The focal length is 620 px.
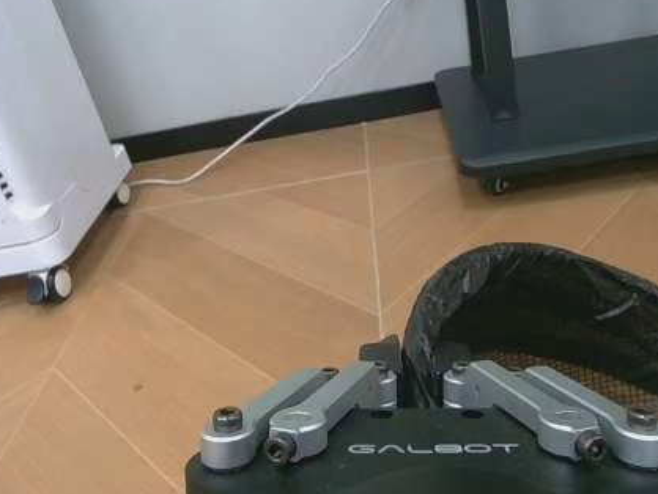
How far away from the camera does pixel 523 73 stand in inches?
42.06

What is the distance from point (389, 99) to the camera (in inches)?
48.67

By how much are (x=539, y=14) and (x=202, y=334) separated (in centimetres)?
86.3

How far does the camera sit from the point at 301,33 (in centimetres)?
117.7

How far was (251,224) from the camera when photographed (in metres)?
0.993

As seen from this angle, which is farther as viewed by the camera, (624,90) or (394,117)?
(394,117)

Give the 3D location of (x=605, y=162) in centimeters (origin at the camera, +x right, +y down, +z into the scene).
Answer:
(42.5, -12.9, 91.5)

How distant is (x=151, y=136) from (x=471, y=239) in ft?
2.495

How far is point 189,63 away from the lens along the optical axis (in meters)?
1.217

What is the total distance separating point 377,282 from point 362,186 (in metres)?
0.275

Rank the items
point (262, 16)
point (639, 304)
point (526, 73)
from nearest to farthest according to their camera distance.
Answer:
point (639, 304), point (526, 73), point (262, 16)

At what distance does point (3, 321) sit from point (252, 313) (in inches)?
14.49

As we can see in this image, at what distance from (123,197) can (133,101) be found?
0.240 meters

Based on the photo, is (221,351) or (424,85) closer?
(221,351)

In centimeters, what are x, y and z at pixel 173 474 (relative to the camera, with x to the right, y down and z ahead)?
(-14.4, 21.3, 60.6)

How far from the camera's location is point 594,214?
2.650ft

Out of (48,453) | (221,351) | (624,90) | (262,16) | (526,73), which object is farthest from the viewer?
(262,16)

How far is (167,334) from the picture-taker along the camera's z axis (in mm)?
796

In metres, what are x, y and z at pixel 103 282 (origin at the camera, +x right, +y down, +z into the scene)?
(-0.326, 0.051, 0.936)

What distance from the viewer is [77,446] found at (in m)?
0.666

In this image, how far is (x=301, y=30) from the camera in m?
1.173

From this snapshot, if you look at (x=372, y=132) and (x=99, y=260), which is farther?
(x=372, y=132)

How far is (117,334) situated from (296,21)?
0.672m
